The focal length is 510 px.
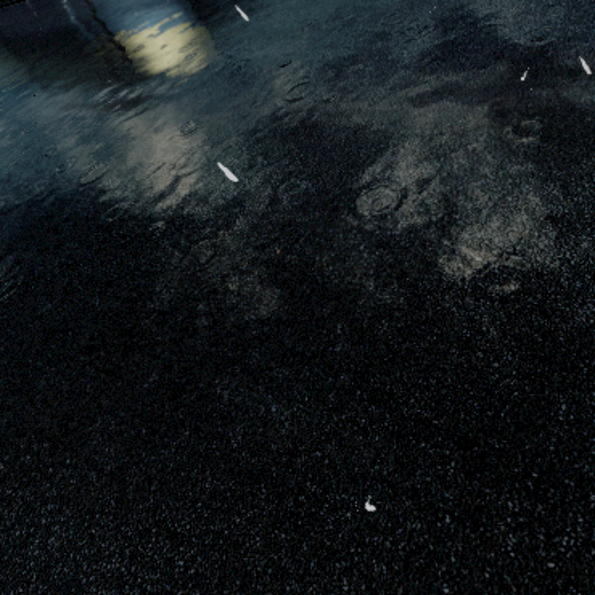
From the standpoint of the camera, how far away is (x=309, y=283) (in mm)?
2303

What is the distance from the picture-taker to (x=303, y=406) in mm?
1935

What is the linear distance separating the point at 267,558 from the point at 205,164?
2461 mm

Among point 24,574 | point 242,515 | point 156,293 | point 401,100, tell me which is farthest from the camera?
point 401,100

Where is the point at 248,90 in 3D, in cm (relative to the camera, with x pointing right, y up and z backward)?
(-39, 166, -392)

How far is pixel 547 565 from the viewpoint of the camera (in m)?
1.36

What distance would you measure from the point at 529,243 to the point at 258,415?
122 centimetres

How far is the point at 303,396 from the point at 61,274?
1.97 meters

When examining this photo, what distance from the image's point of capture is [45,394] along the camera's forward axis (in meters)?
2.56

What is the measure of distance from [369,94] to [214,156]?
1.12 meters

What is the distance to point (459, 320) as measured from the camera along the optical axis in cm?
187

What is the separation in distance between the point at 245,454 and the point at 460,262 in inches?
42.4

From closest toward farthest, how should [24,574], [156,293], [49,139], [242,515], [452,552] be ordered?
1. [452,552]
2. [242,515]
3. [24,574]
4. [156,293]
5. [49,139]

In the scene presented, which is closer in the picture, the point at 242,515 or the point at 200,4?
the point at 242,515

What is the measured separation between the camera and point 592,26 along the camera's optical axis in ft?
8.73

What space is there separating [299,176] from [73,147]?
2.72 metres

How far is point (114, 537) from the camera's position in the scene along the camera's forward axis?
1934 millimetres

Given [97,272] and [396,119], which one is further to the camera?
[97,272]

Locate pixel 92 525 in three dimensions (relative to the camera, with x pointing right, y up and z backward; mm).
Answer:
(-709, -772, -2005)

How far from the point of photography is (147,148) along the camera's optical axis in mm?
3942

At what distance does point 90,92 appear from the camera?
551cm

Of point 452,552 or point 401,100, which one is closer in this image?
point 452,552

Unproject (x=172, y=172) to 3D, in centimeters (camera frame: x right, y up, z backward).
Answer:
(-85, 87, -351)
